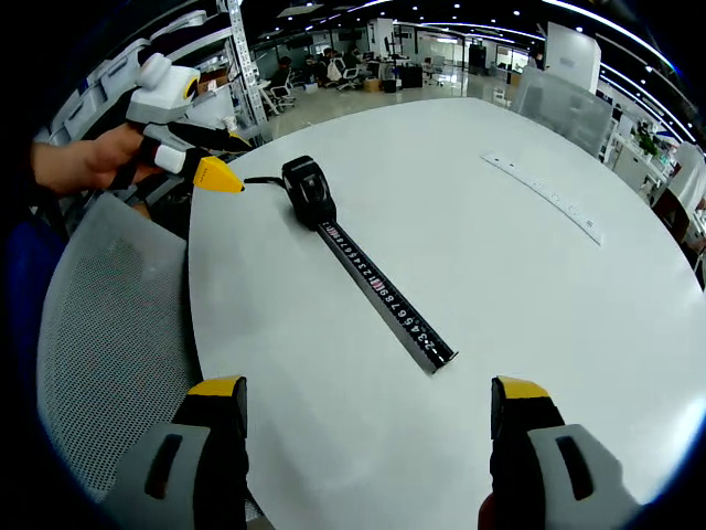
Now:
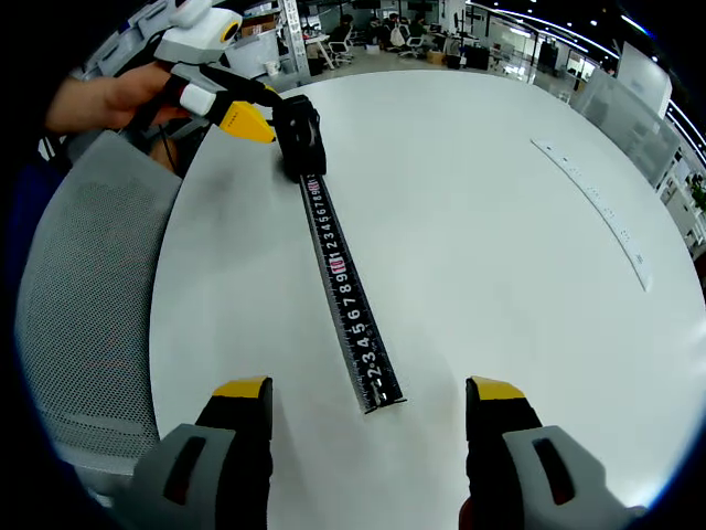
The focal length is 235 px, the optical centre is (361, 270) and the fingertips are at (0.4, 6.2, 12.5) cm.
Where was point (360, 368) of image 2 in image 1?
[420, 345]
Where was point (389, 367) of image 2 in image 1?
[439, 338]
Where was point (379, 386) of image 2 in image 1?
[436, 353]
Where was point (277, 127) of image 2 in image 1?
[292, 186]
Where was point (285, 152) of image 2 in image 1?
[296, 206]
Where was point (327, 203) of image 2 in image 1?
[349, 243]
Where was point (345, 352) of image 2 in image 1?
[404, 339]
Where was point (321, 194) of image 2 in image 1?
[342, 237]
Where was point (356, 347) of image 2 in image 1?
[412, 333]
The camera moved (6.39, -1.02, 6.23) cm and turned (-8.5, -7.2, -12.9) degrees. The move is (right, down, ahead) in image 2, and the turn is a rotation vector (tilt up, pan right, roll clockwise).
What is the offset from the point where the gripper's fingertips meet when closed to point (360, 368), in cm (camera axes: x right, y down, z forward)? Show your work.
Match in image 1: (420, 345)
Lens distortion: small
Corrected for the turn = (420, 345) rotated by (8.5, 7.2, 12.9) degrees = (435, 325)
Disparity in x = 435 - 360 = 75 px
Pixels from centre = 435 - 361 = 74 px
Depth = (focal length × move right - pixels from centre × move ahead) / disparity = (235 × 6.39 - 74 × 6.23) / 75 = (1501.65 - 461.02) / 75 = 1040.63 / 75 = 13.9 cm
Right of the camera ≈ -0.1 cm
Down from the camera ≈ 6.1 cm
From the fingertips = (right, down, depth) - fingertips = (-0.1, 6.1, 13.9) - (0.4, 6.2, 12.5) = (-0.5, -0.1, 1.4) cm
Between the fingers? maybe
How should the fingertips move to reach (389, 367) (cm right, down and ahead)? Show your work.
Match in image 1: (439, 338)
Lens distortion: small
Corrected for the turn = (439, 338) rotated by (8.5, 7.2, 12.9) degrees = (456, 323)
Disparity in x = 456 - 389 = 67 px
Pixels from centre = 456 - 361 = 95 px
Depth = (focal length × move right - pixels from centre × move ahead) / disparity = (235 × 6.39 - 95 × 6.23) / 67 = (1501.65 - 591.85) / 67 = 909.8 / 67 = 13.6 cm
Right of the camera ≈ 1.7 cm
Down from the camera ≈ 6.0 cm
From the fingertips = (right, down, depth) - fingertips = (1.7, 6.0, 13.6) - (0.4, 6.2, 12.5) = (1.3, -0.2, 1.1) cm
Between the fingers? maybe
